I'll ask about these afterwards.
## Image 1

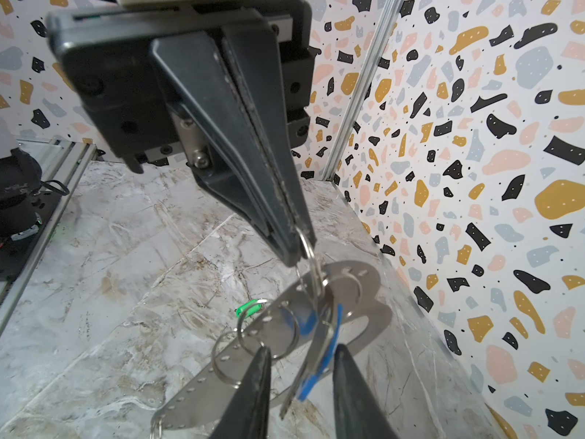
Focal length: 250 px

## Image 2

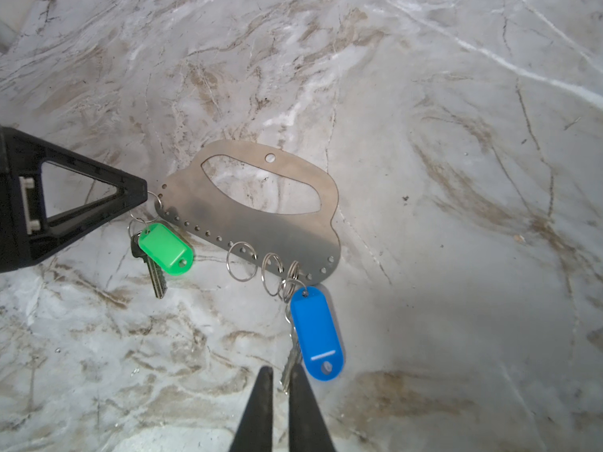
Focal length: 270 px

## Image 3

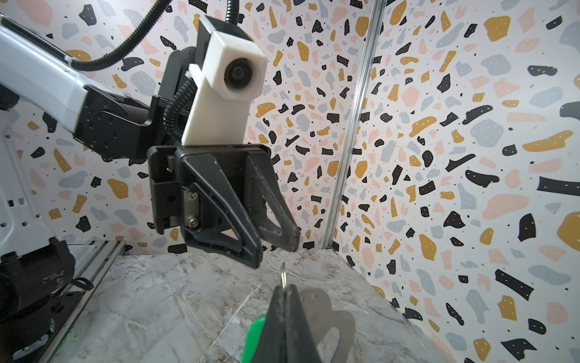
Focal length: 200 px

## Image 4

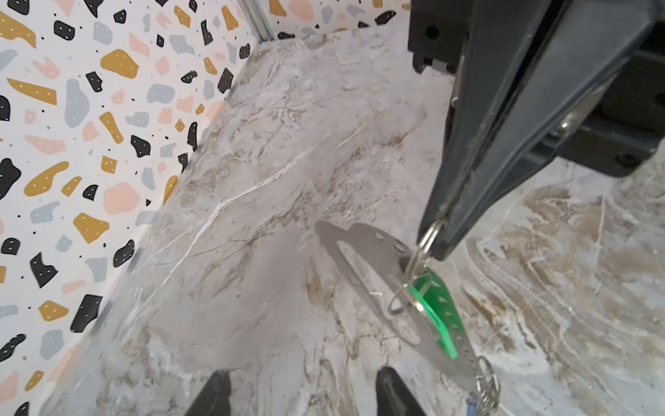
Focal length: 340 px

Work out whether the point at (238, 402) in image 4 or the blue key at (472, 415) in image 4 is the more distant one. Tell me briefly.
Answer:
The point at (238, 402) in image 4 is the farther one.
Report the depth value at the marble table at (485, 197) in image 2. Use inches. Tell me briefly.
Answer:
Approximately 7.0 in.
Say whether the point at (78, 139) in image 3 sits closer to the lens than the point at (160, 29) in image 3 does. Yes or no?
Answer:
Yes.
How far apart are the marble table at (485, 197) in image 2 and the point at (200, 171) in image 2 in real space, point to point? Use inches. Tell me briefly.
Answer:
About 7.9 in, straight-line.
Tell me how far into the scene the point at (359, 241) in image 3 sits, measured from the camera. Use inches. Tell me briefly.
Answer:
Close to 29.3 in.
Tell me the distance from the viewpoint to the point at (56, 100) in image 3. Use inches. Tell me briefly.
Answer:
The point at (56, 100) in image 3 sits about 8.5 in away.
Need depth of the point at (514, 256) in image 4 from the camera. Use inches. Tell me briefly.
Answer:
It's roughly 14.9 in from the lens.
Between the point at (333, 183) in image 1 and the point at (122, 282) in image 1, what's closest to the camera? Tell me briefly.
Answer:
The point at (122, 282) in image 1 sits closer.
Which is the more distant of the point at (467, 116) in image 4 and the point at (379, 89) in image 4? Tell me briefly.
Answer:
The point at (379, 89) in image 4 is deeper.
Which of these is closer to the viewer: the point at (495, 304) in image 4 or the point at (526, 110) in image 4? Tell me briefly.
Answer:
The point at (526, 110) in image 4 is closest.
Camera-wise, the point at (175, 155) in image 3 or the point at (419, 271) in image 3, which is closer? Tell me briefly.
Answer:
The point at (175, 155) in image 3, I think.
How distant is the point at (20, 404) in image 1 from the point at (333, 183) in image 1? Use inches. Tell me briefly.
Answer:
Just about 33.2 in.
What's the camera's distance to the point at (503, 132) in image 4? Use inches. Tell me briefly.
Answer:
Somewhere near 4.0 in.
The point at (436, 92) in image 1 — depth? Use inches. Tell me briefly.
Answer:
That's 22.2 in.
